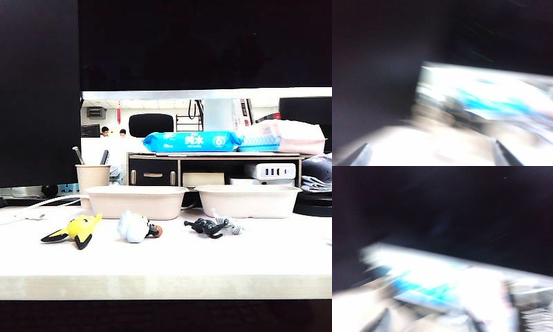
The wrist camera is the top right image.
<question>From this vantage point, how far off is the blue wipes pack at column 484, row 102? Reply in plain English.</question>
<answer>57.6 centimeters, roughly.</answer>
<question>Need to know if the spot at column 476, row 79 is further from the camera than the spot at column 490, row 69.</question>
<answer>yes</answer>
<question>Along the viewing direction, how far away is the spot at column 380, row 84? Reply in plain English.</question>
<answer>Close to 38.8 centimeters.</answer>
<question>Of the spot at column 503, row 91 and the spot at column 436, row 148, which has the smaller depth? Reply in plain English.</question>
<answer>The spot at column 436, row 148, it seems.</answer>
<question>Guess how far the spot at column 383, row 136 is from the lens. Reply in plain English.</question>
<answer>Depth: 51.5 centimeters.</answer>
